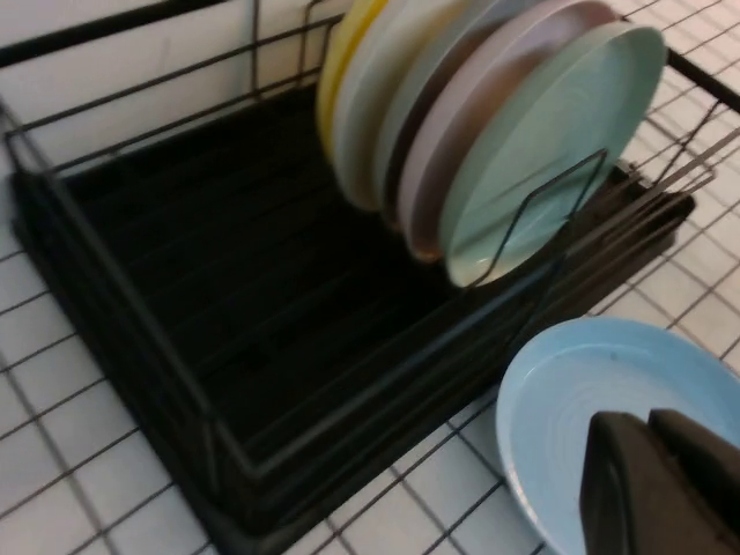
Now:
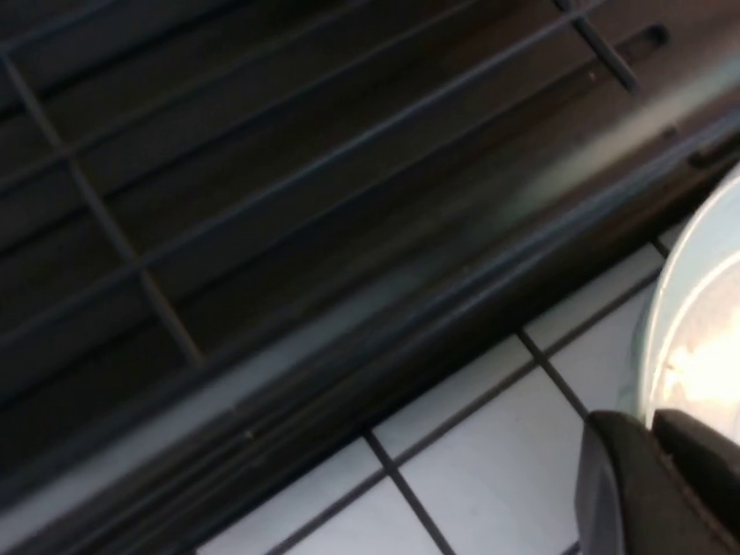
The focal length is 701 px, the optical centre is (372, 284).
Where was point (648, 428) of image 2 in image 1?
on the gripper
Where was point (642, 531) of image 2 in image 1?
on the gripper
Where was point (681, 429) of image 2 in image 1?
on the gripper
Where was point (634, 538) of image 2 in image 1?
on the gripper
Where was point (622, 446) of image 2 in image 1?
on the gripper
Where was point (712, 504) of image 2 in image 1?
on the gripper
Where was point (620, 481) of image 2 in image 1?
on the gripper
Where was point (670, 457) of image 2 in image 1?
on the gripper
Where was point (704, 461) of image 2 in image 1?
on the gripper
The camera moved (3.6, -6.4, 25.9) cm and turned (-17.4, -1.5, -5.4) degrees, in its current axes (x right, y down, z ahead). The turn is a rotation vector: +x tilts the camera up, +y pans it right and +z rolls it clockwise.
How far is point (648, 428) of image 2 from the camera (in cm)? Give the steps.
In image 1: it moves with the camera, so can't triangulate
Estimated depth ~ 10.7 cm
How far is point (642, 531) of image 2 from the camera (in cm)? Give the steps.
In image 1: it moves with the camera, so can't triangulate
Estimated depth ~ 7.9 cm
